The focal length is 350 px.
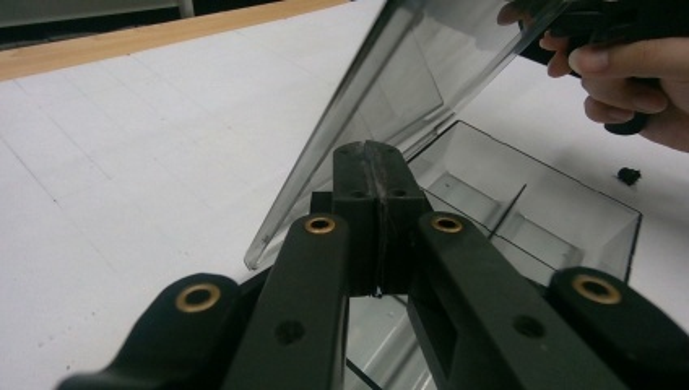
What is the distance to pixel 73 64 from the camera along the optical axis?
0.326 m

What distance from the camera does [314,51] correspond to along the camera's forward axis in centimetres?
40.3

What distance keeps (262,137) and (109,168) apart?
0.105 metres

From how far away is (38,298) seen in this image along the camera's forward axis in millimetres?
166

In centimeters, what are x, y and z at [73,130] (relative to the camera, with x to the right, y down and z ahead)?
(-19.4, -4.6, 25.1)

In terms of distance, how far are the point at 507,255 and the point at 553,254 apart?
0.035 m

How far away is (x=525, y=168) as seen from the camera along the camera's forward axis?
23.2cm

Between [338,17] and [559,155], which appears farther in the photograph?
[338,17]

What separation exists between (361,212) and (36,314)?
0.568 ft

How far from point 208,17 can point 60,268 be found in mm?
386

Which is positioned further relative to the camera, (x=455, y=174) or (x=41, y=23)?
(x=41, y=23)

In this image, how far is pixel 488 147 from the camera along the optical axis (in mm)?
241

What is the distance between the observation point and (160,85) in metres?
0.308

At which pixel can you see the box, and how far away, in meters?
(561,220), 0.237 meters

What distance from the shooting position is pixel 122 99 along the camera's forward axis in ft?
0.934

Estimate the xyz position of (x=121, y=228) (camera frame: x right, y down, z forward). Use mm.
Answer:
(-128, 19, 200)

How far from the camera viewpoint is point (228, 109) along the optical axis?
29.7 cm

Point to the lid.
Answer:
[423,90]
